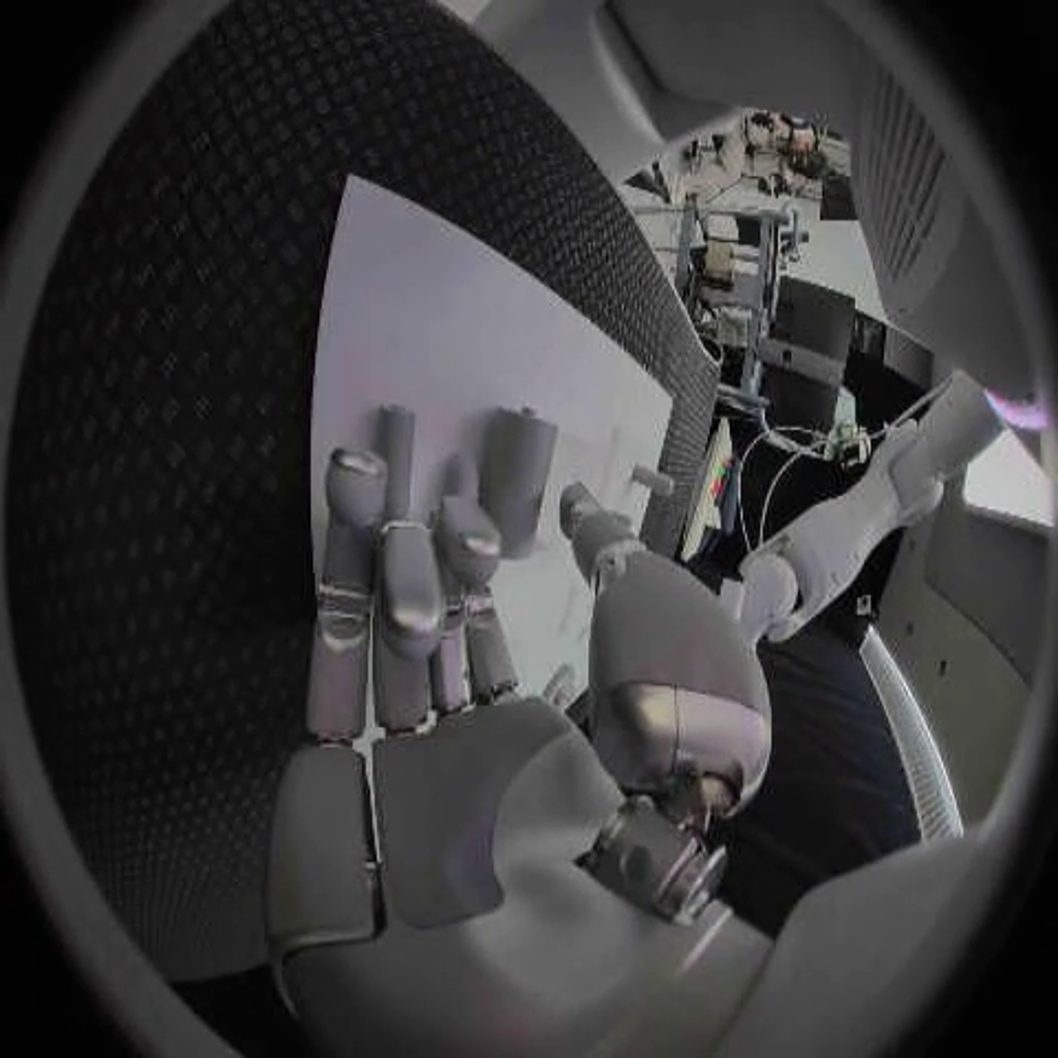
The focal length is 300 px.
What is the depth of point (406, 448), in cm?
10.6
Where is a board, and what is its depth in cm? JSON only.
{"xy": [450, 331], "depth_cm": 11.7}
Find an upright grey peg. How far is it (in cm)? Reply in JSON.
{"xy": [519, 472], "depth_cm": 14.2}
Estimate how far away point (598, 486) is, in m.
0.251
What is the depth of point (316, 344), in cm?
8.4
